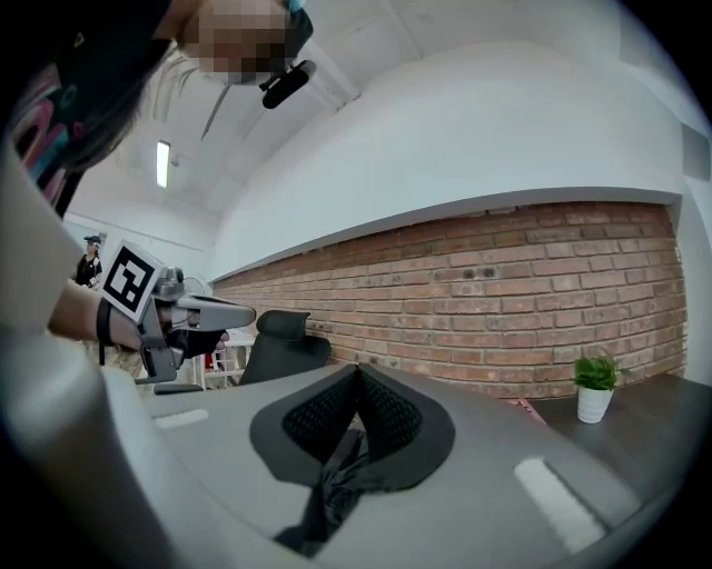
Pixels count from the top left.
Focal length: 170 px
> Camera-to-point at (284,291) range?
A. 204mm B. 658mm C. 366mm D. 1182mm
D
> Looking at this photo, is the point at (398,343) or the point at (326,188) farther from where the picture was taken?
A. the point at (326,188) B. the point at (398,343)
A
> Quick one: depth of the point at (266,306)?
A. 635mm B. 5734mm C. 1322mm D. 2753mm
C
